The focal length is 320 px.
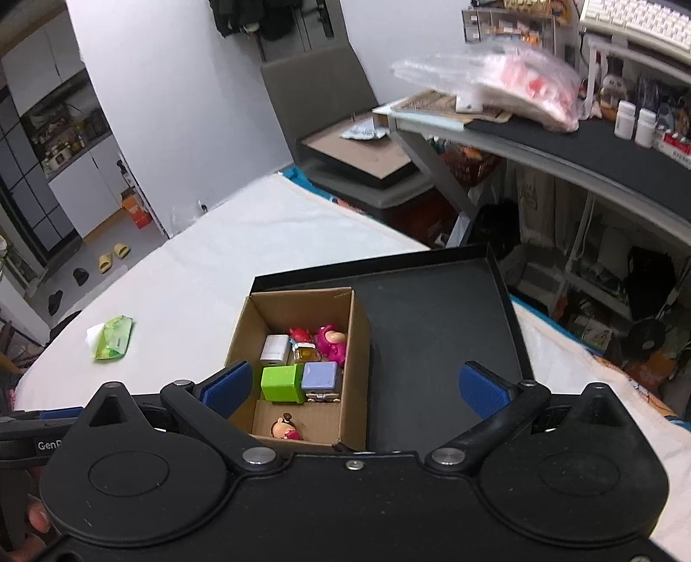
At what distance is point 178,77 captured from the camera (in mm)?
1172

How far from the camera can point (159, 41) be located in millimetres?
993

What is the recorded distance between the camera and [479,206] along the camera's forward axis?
0.818 metres

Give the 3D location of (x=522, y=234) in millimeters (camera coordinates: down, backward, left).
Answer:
(-125, -711, -414)

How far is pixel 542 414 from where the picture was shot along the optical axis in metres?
0.075

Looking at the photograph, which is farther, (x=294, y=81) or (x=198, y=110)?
(x=198, y=110)

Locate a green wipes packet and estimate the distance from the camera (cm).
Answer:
(112,337), 51.2 cm

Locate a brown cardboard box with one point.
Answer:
(356, 341)

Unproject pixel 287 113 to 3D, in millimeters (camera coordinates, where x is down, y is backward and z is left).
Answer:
(-530, -875, 208)

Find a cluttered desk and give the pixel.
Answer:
(561,146)

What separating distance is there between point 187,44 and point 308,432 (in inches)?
68.51

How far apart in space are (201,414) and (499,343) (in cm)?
40.5

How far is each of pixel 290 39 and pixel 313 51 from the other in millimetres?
477

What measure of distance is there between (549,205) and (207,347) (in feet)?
2.453

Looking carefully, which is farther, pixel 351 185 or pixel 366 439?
pixel 351 185

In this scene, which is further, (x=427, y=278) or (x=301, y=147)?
(x=301, y=147)

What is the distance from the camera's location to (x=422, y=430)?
34.5cm

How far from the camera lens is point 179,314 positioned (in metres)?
0.566

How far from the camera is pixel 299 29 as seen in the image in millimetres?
1050

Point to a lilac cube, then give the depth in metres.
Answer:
(319, 375), 0.373 metres

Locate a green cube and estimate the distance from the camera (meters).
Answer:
[281, 382], 0.370 meters

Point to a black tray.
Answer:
(432, 311)

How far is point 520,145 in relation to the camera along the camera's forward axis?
0.329 metres
